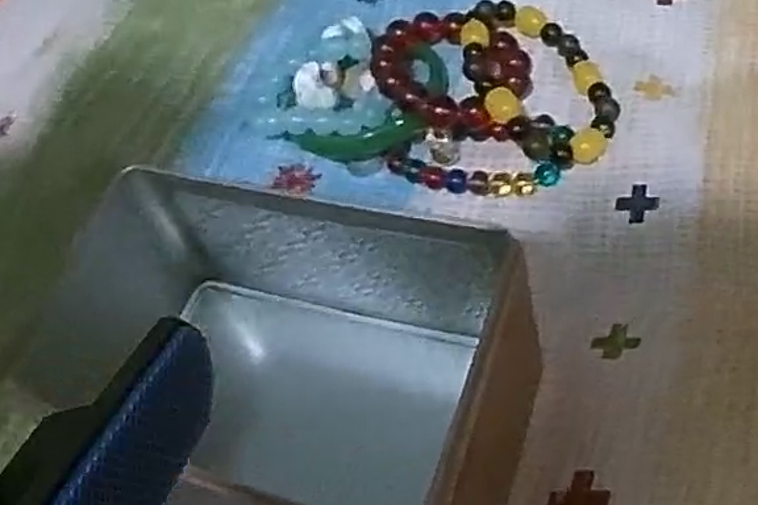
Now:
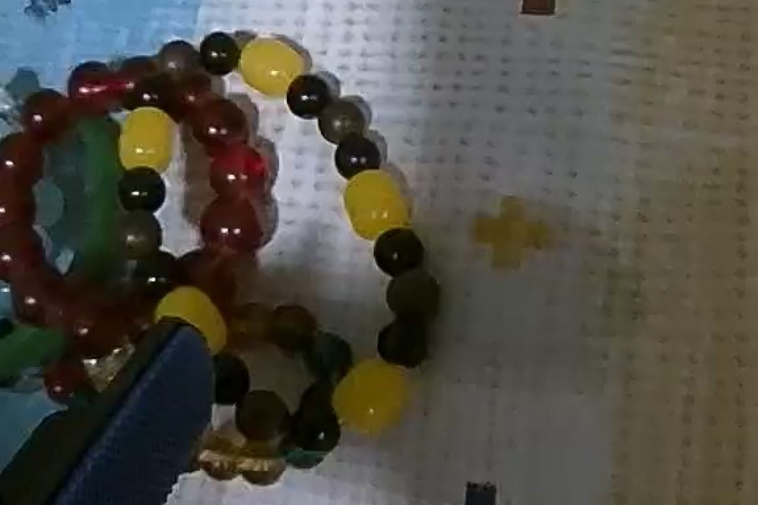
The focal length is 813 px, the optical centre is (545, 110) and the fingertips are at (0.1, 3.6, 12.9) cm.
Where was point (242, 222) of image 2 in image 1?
[519, 79]
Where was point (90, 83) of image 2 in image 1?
[427, 22]
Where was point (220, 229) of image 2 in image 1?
[508, 80]
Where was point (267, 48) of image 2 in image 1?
[529, 11]
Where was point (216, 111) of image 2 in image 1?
[503, 37]
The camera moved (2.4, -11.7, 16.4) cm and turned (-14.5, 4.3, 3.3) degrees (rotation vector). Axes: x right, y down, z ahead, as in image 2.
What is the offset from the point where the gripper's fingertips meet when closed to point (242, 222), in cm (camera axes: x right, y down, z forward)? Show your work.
Same point in image 1: (519, 79)
Lens distortion: large, but it mostly cancels out here
With the camera's turn undone = (519, 79) rotated by (14.5, -4.3, -3.3) degrees = (447, -131)
Shift in y = -131 − 222 = -353 px
Pixels from centre = -131 − 110 = -241 px
Depth = (focal length × move down − pixels from centre × move ahead) ÷ shift = (813 × (-11.7) − (-241) × 16.4) ÷ (-353) = (-9512.1 − (-3952.4)) ÷ (-353) = -5559.7 ÷ (-353) = 15.7 cm
Right of the camera ≈ -6.2 cm
Down from the camera ≈ 2.3 cm
From the fingertips = (right, down, depth) − fingertips = (-6.2, 2.3, 15.7) − (0.1, 3.6, 12.9) = (-6.3, -1.3, 2.8) cm
Between the fingers? no
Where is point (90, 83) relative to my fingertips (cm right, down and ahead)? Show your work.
Same point in image 1: (427, 22)
Lens distortion: large, but it mostly cancels out here
With the camera's turn undone = (427, 22) rotated by (14.5, -4.3, -3.3) degrees = (343, -190)
Shift in y = -190 − 83 = -273 px
Pixels from centre = -190 − 110 = -300 px
Depth = (focal length × move down − pixels from centre × move ahead) ÷ shift = (813 × (-11.7) − (-300) × 16.4) ÷ (-273) = (-9512.1 − (-4920)) ÷ (-273) = -4592.1 ÷ (-273) = 16.8 cm
Right of the camera ≈ -10.6 cm
Down from the camera ≈ -0.6 cm
From the fingertips = (right, down, depth) − fingertips = (-10.6, -0.6, 16.8) − (0.1, 3.6, 12.9) = (-10.7, -4.2, 3.9) cm
Between the fingers? no
